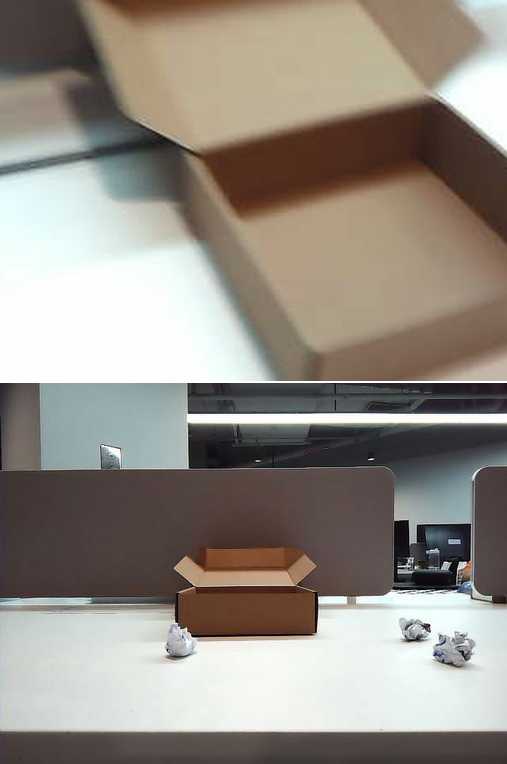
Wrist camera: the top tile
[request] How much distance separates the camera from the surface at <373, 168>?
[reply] Roughly 61.9cm.
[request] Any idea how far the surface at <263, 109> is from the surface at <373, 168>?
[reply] Approximately 10.7cm.
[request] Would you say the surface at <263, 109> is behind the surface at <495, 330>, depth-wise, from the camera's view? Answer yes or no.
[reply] yes
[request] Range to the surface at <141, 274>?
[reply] I'd estimate 52.4cm.
